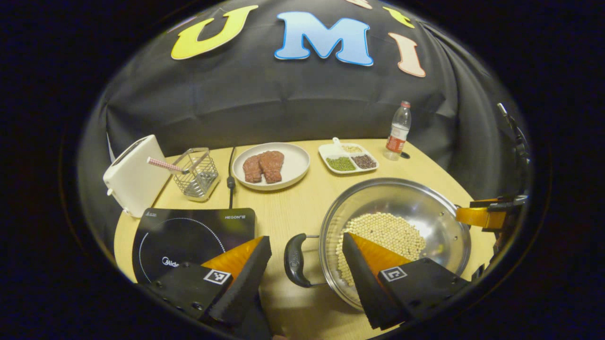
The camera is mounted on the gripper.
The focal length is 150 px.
Prompt: Camera distance of the pot at x=394, y=236? I need it in m.
Response: 0.219 m

Prompt: Find out if the surface at x=287, y=172 is farther than 0.18 m from the camera
Response: yes

Prompt: whether the surface at x=372, y=181 is farther from the viewer than the induction cooktop at x=188, y=236
Response: yes

Prompt: Let me know the depth of the surface at x=248, y=167. I need it in m.
Response: 0.405 m

Prompt: For this image, determine the depth of the surface at x=415, y=224. I need it in m.
Response: 0.230 m

Prompt: How far is the surface at x=222, y=192 from where the picture was taken? I need it in m.
Response: 0.342 m

